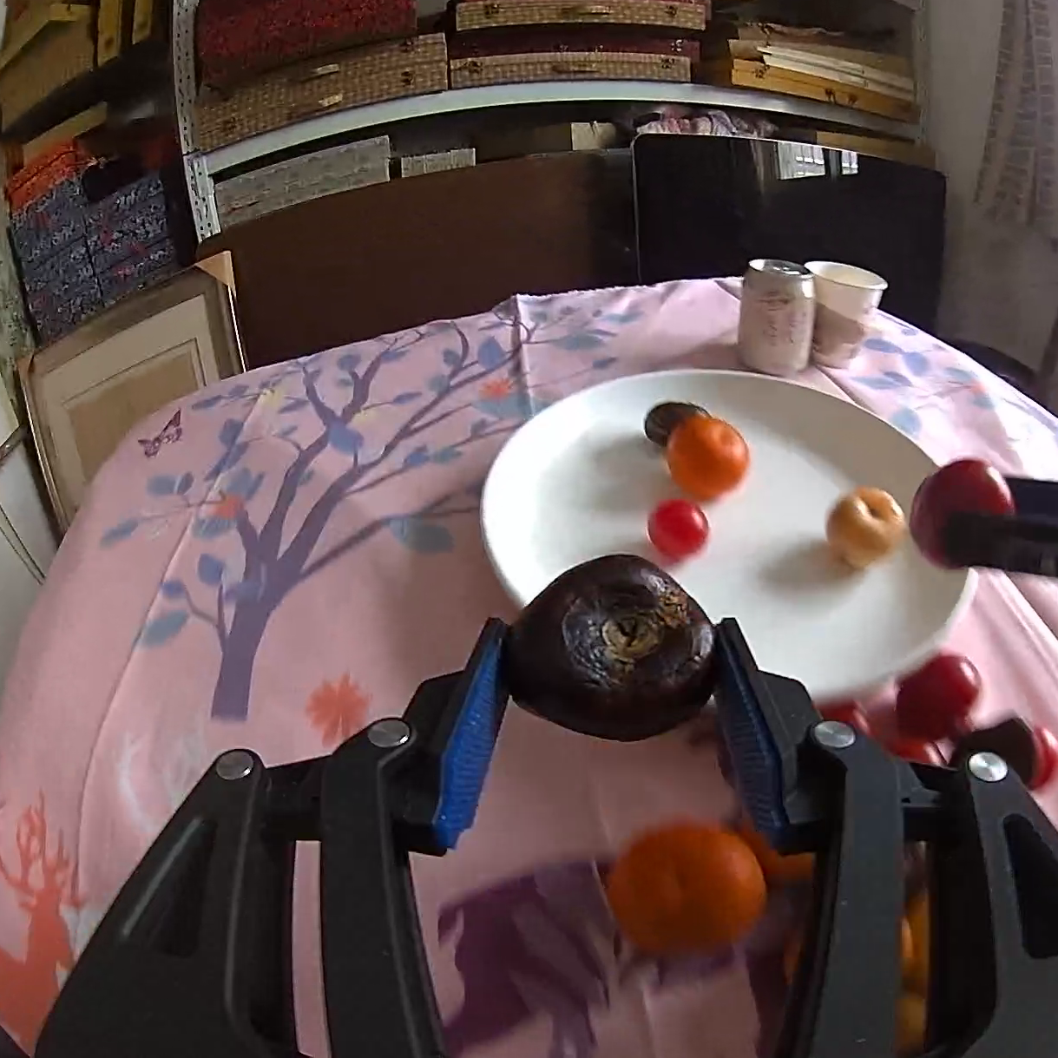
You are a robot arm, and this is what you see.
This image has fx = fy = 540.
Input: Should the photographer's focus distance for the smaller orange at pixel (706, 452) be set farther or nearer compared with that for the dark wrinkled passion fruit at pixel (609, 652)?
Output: Farther
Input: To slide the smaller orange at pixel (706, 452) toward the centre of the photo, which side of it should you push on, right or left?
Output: Right
